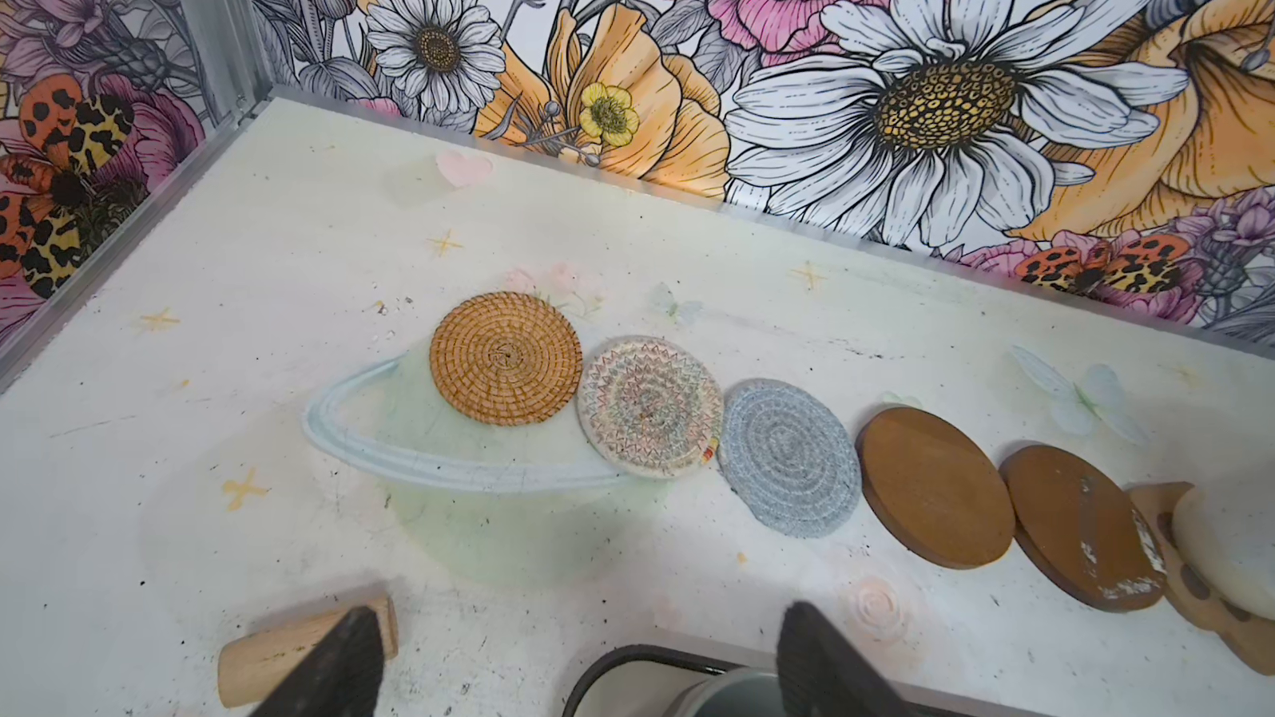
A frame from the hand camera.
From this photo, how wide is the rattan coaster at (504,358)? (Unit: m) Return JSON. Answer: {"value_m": 0.11}
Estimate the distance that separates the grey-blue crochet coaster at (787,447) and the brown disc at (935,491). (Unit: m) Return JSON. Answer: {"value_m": 0.11}
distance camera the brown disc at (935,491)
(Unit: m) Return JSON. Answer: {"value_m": 0.37}
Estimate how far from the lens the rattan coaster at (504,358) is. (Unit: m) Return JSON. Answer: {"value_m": 0.38}
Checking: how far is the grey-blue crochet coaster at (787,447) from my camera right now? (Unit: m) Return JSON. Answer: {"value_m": 0.38}
